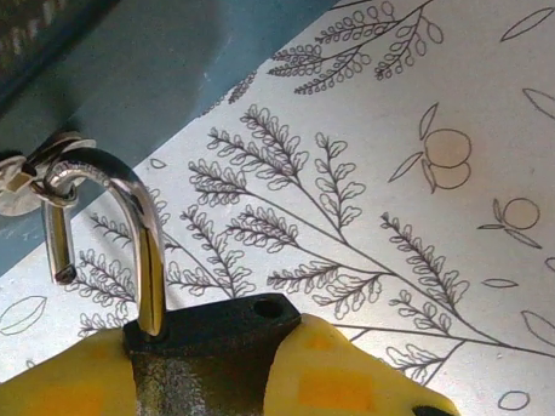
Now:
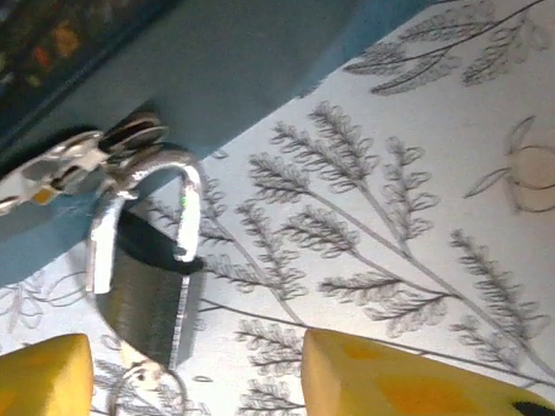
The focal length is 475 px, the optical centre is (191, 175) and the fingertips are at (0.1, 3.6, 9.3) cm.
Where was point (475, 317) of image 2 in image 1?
[407, 290]
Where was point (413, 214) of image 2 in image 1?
[344, 202]
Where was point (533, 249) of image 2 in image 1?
[450, 222]
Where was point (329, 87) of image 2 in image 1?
[255, 91]
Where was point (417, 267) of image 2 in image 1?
[353, 251]
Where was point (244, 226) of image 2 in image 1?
[190, 231]
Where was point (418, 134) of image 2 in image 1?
[341, 128]
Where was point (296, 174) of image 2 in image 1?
[233, 176]
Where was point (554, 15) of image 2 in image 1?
[446, 11]
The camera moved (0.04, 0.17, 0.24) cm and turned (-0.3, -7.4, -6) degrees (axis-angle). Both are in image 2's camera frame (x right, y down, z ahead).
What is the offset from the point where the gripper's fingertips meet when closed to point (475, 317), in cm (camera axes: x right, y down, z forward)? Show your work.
Same point in image 1: (407, 290)
Lens distortion: small
With the camera's turn undone = (407, 290) rotated by (0.3, 7.4, 6) degrees = (471, 322)
Shift in y = 322 - 317 = 5 px, too small to triangulate
Estimated depth ≈ 9.9 cm
Right of the camera = (x - centre x) * depth / focal length = (475 - 191) * 9.9 / 475 = 5.9 cm
Down from the camera = (y - centre y) * depth / focal length = (317 - 175) * 9.9 / 475 = 3.0 cm
Offset = (right, down, depth) - fingertips = (5.9, 3.0, 9.9) - (0.1, 3.6, 9.3) = (5.8, -0.6, 0.6) cm
Is that point where the fingertips would close? no
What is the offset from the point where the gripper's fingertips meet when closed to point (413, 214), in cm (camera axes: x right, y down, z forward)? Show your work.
Same point in image 1: (344, 202)
Lens distortion: small
With the camera's turn undone = (344, 202) rotated by (0.3, 7.4, 6) degrees = (411, 221)
Shift in y = 221 - 214 = 7 px, too small to triangulate
Estimated depth ≈ 10.4 cm
Right of the camera = (x - centre x) * depth / focal length = (413 - 191) * 10.4 / 475 = 4.9 cm
Down from the camera = (y - centre y) * depth / focal length = (214 - 175) * 10.4 / 475 = 0.9 cm
Offset = (right, down, depth) - fingertips = (4.9, 0.9, 10.4) - (0.1, 3.6, 9.3) = (4.8, -2.7, 1.1) cm
Is that point where the fingertips would close? no
